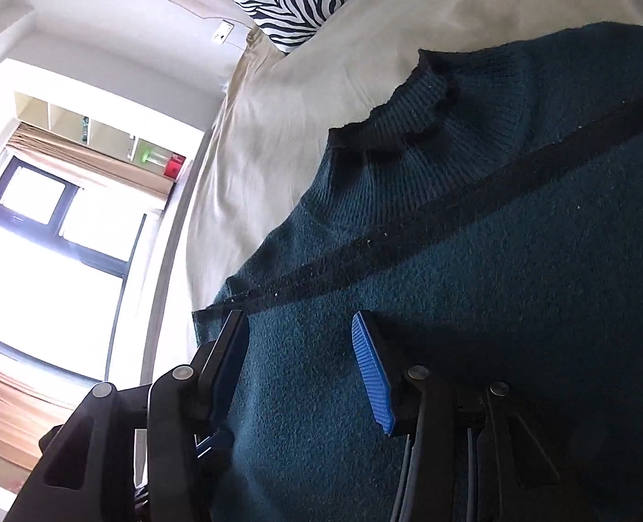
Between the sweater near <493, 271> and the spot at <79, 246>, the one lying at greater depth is the spot at <79, 246>.
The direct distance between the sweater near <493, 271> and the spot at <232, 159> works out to 21 in.
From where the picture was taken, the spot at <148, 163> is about 89 in away.
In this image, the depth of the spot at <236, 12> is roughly 50 in.
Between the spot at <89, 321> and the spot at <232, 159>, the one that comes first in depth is the spot at <232, 159>.
